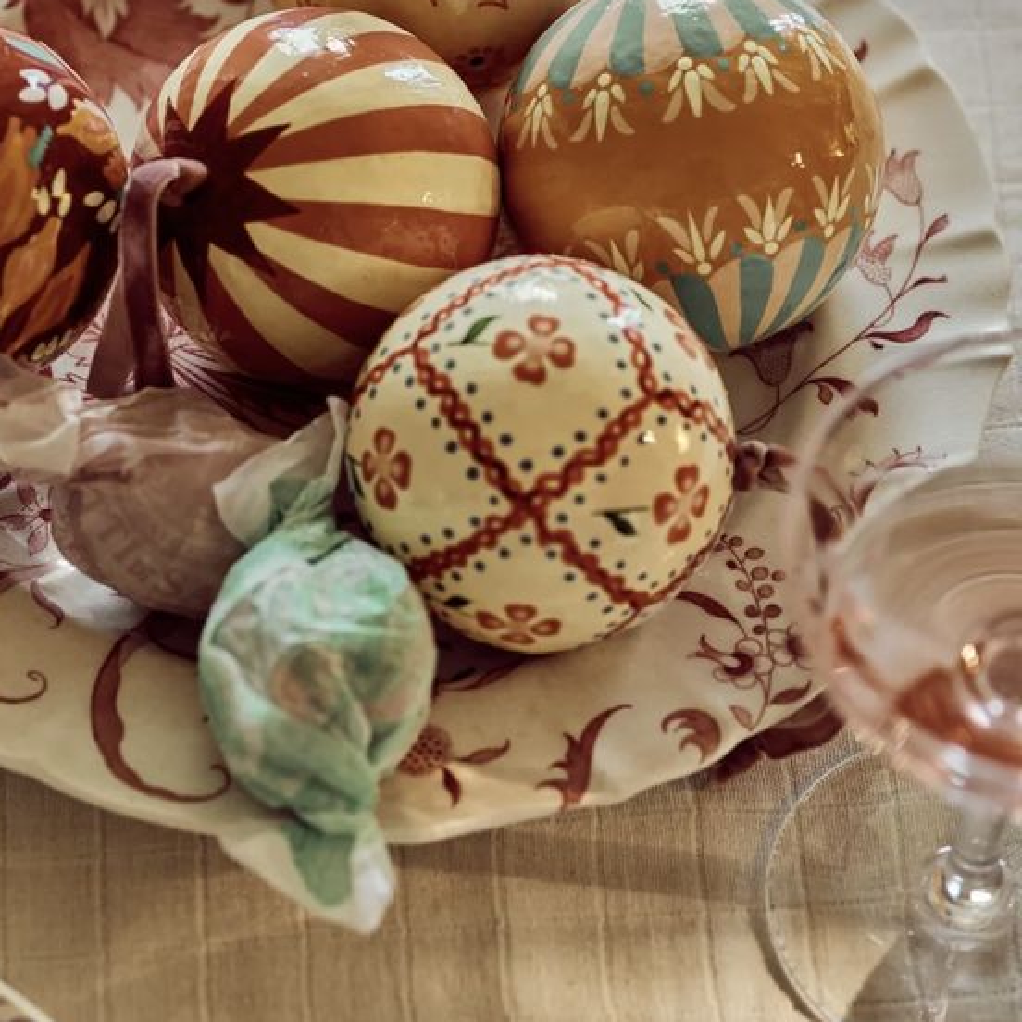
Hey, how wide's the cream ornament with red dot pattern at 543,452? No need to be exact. ~0.07 metres
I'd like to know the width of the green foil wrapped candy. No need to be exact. ~0.04 metres
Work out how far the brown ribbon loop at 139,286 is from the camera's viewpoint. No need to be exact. ~0.62 metres
